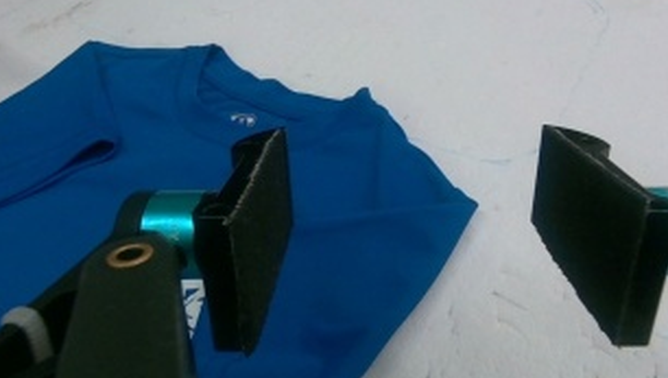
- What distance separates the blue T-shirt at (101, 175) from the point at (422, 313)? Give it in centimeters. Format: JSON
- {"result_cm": 18.7}
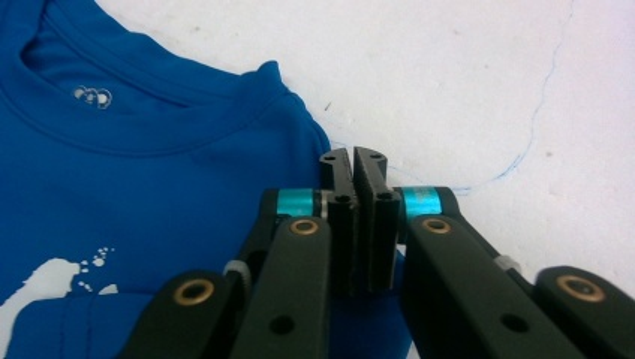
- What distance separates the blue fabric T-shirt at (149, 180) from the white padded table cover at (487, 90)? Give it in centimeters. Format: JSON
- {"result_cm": 13.8}
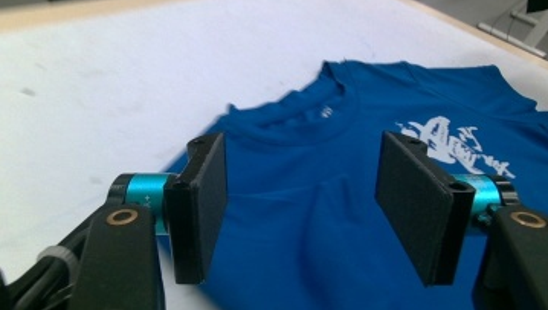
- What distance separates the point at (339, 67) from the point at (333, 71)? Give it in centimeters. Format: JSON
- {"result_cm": 0.8}
